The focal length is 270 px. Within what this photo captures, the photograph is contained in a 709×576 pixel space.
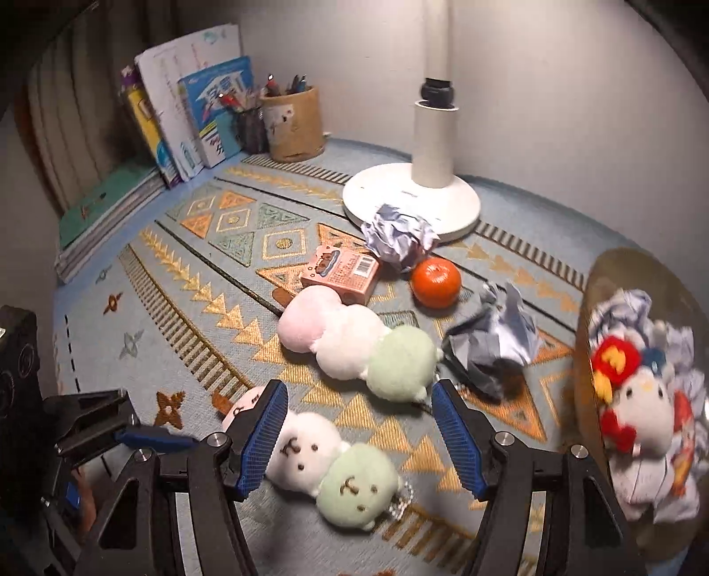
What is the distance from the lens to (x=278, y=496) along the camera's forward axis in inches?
5.62

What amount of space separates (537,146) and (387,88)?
0.216 m

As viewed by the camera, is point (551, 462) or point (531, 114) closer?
point (551, 462)

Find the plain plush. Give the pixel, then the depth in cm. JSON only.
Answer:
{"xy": [354, 345], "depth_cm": 17.3}

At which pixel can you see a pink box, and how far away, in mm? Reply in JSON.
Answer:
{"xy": [340, 273], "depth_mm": 217}

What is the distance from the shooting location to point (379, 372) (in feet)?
0.544

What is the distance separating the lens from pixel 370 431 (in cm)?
16.7

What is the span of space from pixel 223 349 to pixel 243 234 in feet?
0.492

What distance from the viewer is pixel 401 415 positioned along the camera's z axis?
17.1cm

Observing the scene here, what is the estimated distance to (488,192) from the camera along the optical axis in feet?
1.013

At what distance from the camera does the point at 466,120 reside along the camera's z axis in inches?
10.33

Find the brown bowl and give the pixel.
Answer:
(620,283)

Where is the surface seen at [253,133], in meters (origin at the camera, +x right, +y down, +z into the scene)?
(-0.197, -0.341, 0.404)

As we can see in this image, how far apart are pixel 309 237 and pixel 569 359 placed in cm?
27.7

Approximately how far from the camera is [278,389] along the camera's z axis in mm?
109

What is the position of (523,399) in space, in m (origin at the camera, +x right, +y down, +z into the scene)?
(0.122, 0.063, 0.167)

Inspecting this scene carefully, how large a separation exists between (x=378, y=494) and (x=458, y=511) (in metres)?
0.062

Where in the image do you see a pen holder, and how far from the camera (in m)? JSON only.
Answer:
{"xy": [292, 123], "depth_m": 0.331}

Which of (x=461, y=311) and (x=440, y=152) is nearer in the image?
(x=461, y=311)

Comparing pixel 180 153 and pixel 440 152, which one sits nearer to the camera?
pixel 440 152

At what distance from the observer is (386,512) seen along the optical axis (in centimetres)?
13.5
